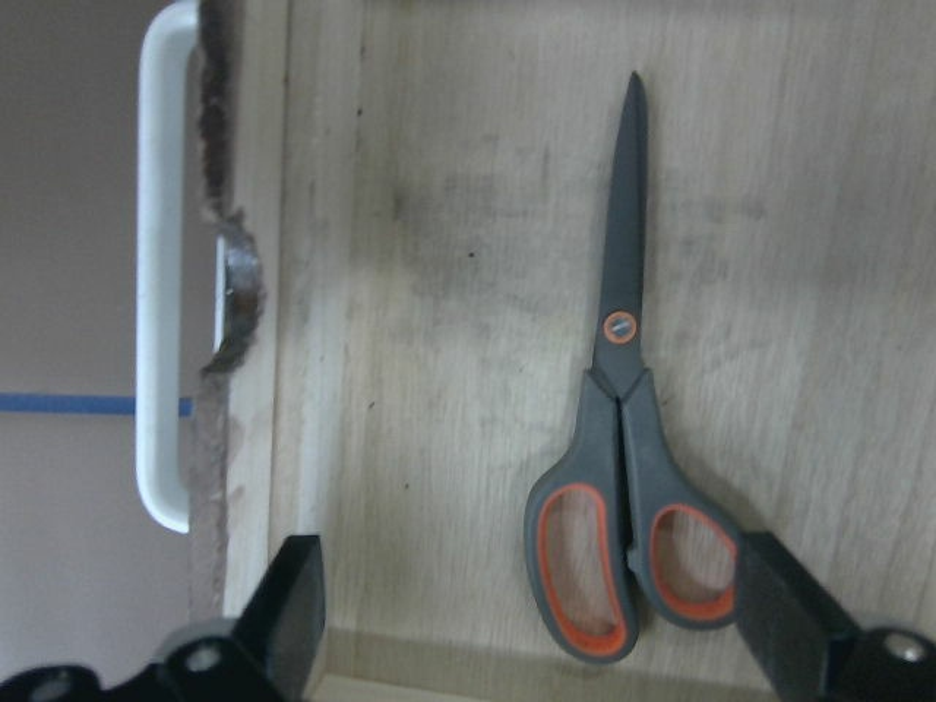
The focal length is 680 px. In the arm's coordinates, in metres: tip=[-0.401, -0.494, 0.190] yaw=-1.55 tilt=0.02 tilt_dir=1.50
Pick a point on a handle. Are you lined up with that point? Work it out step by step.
Handle: pixel (587, 476)
Spot straight below the gripper: (512, 497)
Gap right in the image ~ 0.024 m
Gap up in the image ~ 0.010 m
Image right, in the arm's axes = (cos(yaw), sin(yaw)) = (cos(-1.55), sin(-1.55)) = (0.021, -1.000)
Image up, in the arm's axes = (-sin(yaw), cos(yaw)) = (1.000, 0.021)
Move = gap right * image right + gap up * image up = 0.024 * (0.021, -1.000) + 0.010 * (1.000, 0.021) = (0.011, -0.024) m
Target = tip + move = (-0.401, -0.494) + (0.011, -0.024) = (-0.390, -0.518) m
Distance to move = sqrt(0.011**2 + (-0.024)**2) = 0.026 m
Lined up (within 0.02 m)? 0.026 >= 0.02, so no
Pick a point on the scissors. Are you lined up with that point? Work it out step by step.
Scissors: pixel (619, 468)
Spot straight below the gripper: (512, 497)
Gap right in the image ~ 0.035 m
Gap up in the image ~ 0.013 m
Image right, in the arm's axes = (cos(yaw), sin(yaw)) = (cos(-1.55), sin(-1.55)) = (0.021, -1.000)
Image up, in the arm's axes = (-sin(yaw), cos(yaw)) = (1.000, 0.021)
Move = gap right * image right + gap up * image up = 0.035 * (0.021, -1.000) + 0.013 * (1.000, 0.021) = (0.014, -0.035) m
Target = tip + move = (-0.401, -0.494) + (0.014, -0.035) = (-0.387, -0.529) m
Distance to move = sqrt(0.014**2 + (-0.035)**2) = 0.038 m
Lined up (within 0.02 m)? 0.038 >= 0.02, so no
